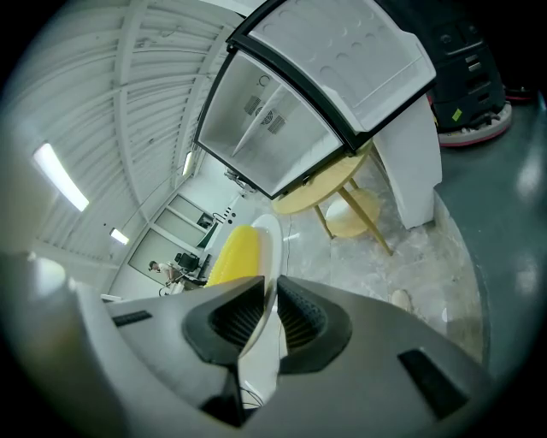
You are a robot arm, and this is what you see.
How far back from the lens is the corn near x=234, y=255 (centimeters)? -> Looks like 13.4 cm.
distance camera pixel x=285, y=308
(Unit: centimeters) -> Pixel x=285, y=308 sits about 9.0 cm away.
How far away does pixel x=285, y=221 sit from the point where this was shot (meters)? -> Depth: 1.887 m.
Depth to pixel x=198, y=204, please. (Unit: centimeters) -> Pixel x=198, y=204 sits about 465.6 cm away.
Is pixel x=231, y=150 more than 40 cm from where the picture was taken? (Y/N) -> Y
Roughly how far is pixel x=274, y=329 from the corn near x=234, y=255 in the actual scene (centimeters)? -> They're about 128.4 cm apart.
